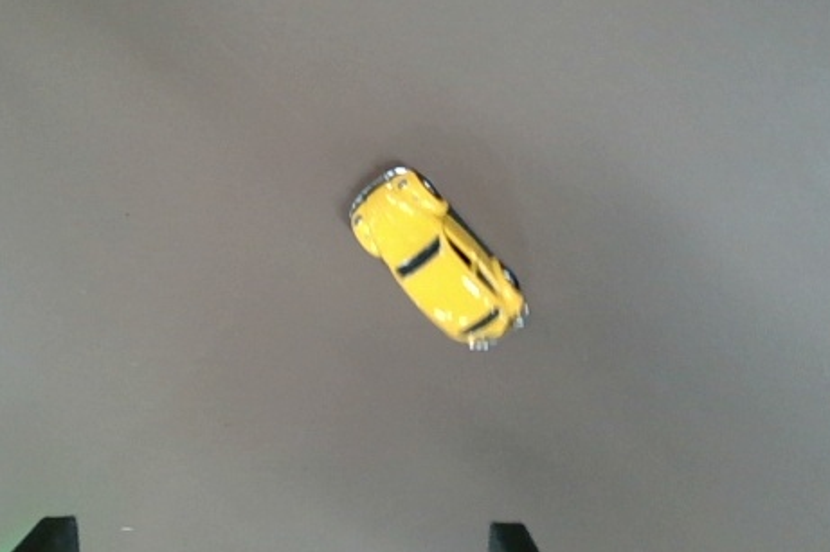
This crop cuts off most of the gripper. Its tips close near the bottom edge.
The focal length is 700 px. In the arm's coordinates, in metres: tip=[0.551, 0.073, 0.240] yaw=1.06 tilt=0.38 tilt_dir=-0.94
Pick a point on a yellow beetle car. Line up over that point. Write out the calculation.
Yellow beetle car: at (405, 225)
Spot straight below the gripper: (378, 214)
Offset right in the picture ≈ 0.014 m
Offset up in the picture ≈ -0.003 m
Picture right, in the arm's axes = (cos(yaw), sin(yaw)) = (cos(1.06), sin(1.06)) = (0.489, 0.872)
Picture up, in the arm's axes = (-sin(yaw), cos(yaw)) = (-0.872, 0.489)
Move = offset right × picture right + offset up × picture up = 0.014 × (0.489, 0.872) + (-0.003) × (-0.872, 0.489) = (0.009, 0.011) m
New position = tip + move = (0.551, 0.073) + (0.009, 0.011) = (0.560, 0.084) m
Distance to move = √(0.009² + 0.011²) = 0.014 m
Lined up before moving (within 0.02 m)? 0.014 < 0.02, so yes
